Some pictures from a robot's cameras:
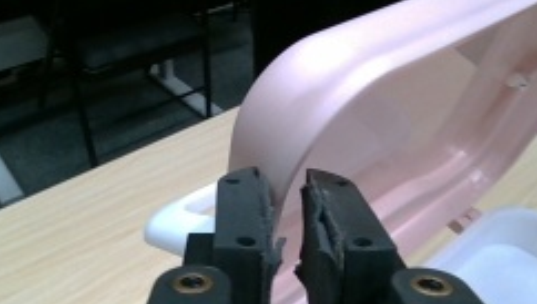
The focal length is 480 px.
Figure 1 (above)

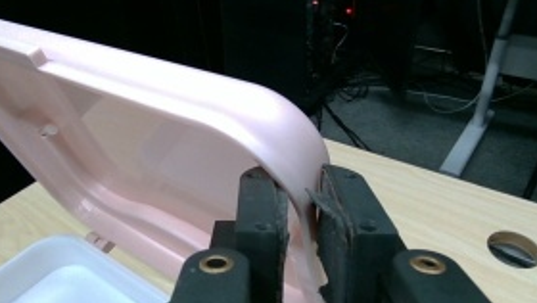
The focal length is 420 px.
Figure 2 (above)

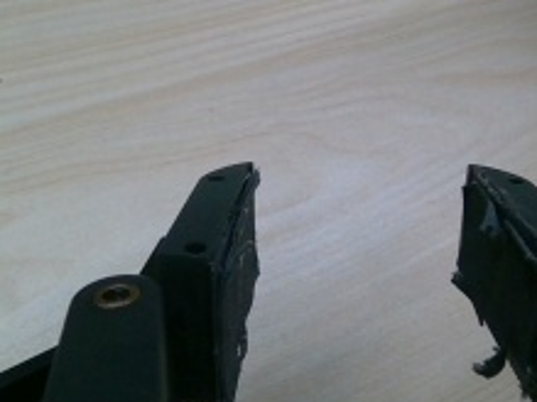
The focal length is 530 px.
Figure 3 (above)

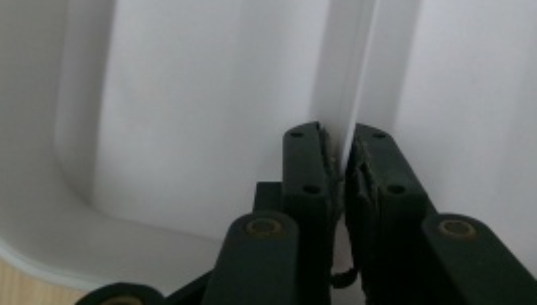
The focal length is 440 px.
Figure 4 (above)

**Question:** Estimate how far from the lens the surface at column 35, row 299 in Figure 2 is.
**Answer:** roughly 38.9 cm

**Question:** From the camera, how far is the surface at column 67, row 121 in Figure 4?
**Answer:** roughly 17.0 cm

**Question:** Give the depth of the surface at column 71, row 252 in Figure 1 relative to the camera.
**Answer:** roughly 42.9 cm

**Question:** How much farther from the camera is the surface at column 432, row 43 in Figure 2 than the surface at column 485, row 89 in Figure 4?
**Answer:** 196.2 cm

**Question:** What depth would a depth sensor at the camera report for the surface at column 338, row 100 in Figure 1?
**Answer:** roughly 10.3 cm

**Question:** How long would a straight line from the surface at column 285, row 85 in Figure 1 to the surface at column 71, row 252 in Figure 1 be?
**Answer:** roughly 38.0 cm

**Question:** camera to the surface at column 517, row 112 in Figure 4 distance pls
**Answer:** roughly 15.7 cm

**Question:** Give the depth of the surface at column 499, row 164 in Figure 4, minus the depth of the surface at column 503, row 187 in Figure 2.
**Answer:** -128.0 cm

